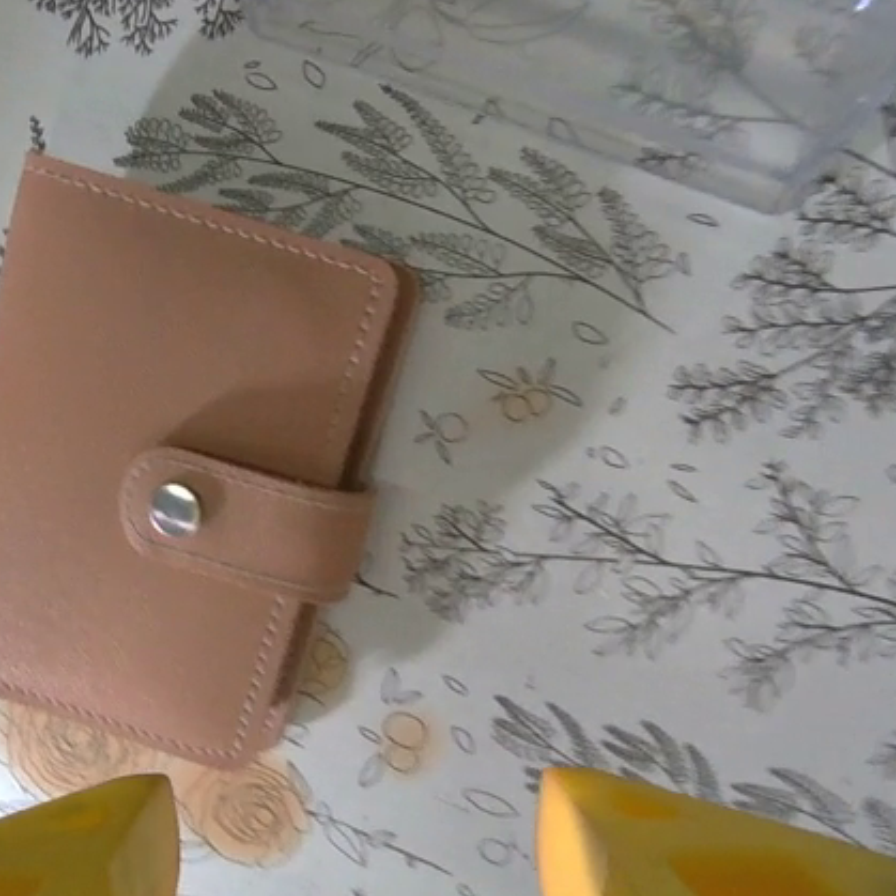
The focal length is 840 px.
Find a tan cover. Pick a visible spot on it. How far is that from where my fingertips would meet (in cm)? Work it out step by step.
Where the fingertips would meet: at (359, 811), depth ≈ 9.3 cm
Tan cover: at (206, 349), depth ≈ 14.8 cm
Forward = object depth - fingertip depth = 14.8 - 9.3 = 5.5 cm
Right of the fingertips ≈ -2.6 cm
Down from the fingertips ≈ -6.1 cm
Distance = √(forward² + right² + down²) = √(5.5² + (-2.6)² + (-6.1)²) = 8.6 cm
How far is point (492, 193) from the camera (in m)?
0.153
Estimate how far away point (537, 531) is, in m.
0.163
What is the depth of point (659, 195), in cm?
14.8
